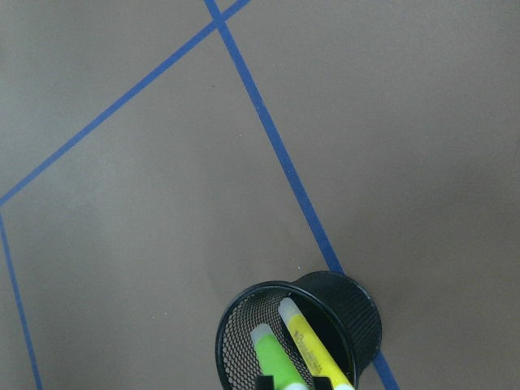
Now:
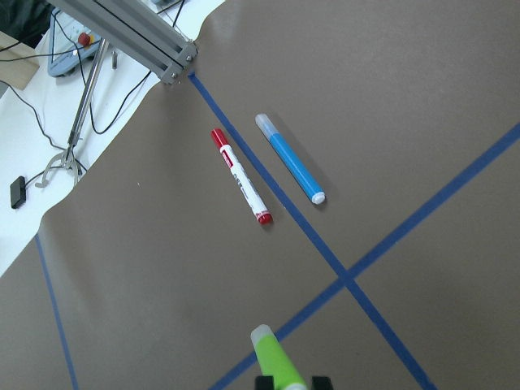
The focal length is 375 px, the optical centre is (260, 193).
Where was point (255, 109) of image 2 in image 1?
out of view
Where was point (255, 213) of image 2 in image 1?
out of view
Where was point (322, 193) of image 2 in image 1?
out of view
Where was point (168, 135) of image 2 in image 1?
out of view
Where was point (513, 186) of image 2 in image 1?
out of view
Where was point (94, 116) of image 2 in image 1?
out of view
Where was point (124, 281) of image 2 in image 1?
[27, 35]
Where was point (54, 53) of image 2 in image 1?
out of view
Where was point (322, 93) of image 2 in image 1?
out of view
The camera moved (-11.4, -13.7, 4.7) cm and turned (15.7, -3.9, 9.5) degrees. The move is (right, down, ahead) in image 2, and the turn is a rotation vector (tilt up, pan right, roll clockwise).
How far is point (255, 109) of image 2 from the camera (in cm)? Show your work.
In image 1: out of view, so can't triangulate
Depth by eye ≈ 46.7 cm
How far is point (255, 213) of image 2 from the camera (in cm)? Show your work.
In image 1: out of view, so can't triangulate
Depth by eye ≈ 41.6 cm
